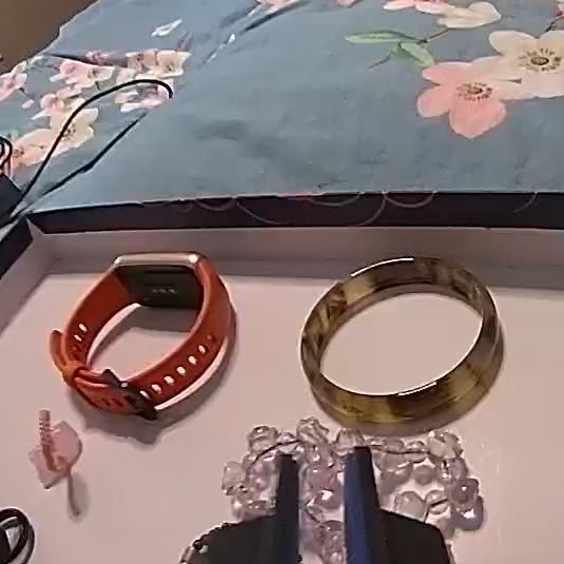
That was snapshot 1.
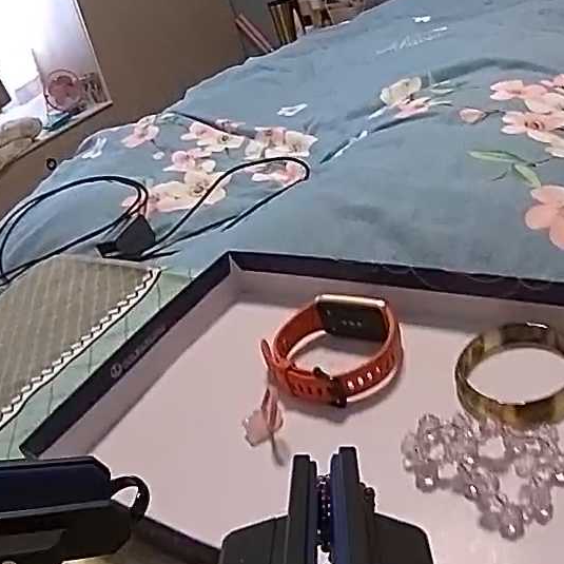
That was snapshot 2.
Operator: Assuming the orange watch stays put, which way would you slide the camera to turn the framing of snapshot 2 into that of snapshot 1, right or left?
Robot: right
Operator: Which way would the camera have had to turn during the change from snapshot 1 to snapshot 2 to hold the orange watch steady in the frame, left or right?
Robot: right
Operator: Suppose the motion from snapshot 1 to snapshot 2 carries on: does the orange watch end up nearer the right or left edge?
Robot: right
